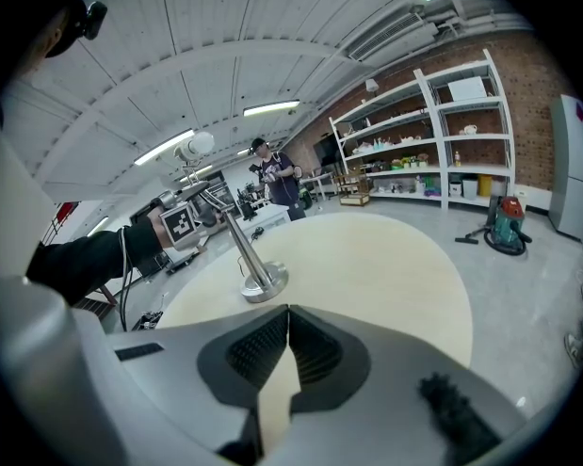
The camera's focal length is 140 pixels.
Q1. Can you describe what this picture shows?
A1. A gripper faces a round pale table with a metal stand on it, while another gripper device reaches in from the left, in a workshop with a person, white shelves and a brick wall behind.

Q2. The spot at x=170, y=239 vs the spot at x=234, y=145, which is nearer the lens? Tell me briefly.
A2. Going with the spot at x=170, y=239.

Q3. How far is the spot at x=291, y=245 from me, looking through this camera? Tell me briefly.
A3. The spot at x=291, y=245 sits about 61.1 cm away.

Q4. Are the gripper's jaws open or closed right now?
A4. The gripper's jaws look closed or almost closed, with their tips meeting.

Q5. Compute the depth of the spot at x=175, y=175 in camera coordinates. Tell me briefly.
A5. I'd estimate 404.5 cm.

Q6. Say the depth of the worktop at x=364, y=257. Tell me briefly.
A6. I'd estimate 37.1 cm.

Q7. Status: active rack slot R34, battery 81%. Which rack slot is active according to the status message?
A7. Slot R34

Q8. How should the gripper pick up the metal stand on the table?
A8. Grip its upright metal post firmly and lift slowly, keeping the round base level so it doesn't tip.

